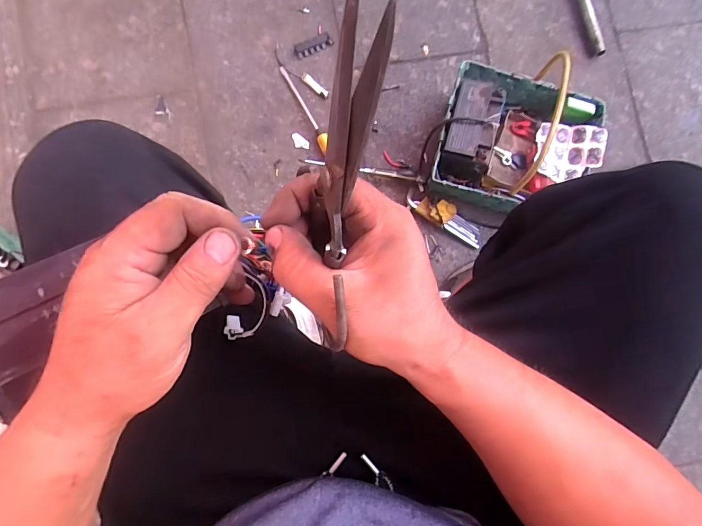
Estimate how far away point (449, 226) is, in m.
0.766
